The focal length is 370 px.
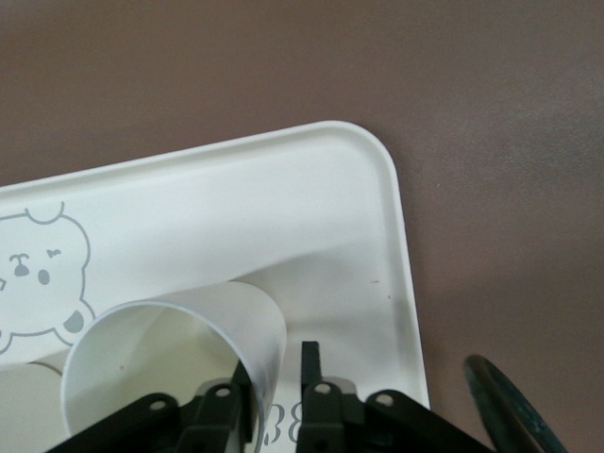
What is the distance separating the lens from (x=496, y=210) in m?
0.181

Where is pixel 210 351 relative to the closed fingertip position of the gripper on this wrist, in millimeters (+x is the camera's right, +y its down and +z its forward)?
(-42, 10, 41)

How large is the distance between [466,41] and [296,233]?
129 mm

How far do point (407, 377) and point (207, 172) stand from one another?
155 mm

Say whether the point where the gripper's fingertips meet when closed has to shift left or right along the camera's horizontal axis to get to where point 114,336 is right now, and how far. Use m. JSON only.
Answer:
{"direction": "left", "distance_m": 0.069}

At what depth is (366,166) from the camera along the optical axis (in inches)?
7.37

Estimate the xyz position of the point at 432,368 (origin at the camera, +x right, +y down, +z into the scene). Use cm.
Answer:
(6.7, 7.4, 19.1)

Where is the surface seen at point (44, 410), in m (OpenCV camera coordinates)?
(-0.167, 0.117, 0.233)

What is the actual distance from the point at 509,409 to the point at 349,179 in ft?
0.389

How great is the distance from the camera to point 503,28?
0.579 ft

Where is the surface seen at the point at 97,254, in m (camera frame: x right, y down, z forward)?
(-0.125, 0.016, 0.220)

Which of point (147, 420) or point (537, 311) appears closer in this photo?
point (147, 420)

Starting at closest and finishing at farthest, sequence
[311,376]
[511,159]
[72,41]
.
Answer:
[311,376] → [511,159] → [72,41]

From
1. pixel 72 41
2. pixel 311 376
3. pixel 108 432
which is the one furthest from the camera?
pixel 72 41

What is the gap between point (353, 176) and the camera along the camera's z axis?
0.620 ft

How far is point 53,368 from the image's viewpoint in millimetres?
232

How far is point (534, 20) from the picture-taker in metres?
0.174

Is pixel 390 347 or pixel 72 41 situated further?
pixel 72 41

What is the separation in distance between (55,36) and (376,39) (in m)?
0.192

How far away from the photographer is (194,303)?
13.9 cm

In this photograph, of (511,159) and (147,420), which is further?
(511,159)

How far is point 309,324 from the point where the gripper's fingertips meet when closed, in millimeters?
38

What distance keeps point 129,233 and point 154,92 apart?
0.084 meters

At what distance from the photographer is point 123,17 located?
0.211 meters

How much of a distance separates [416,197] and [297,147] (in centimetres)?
6.7

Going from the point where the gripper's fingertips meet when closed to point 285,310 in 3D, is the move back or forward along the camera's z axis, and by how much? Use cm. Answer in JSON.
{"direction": "forward", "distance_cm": 3.7}

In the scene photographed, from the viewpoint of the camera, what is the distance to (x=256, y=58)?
7.84 inches
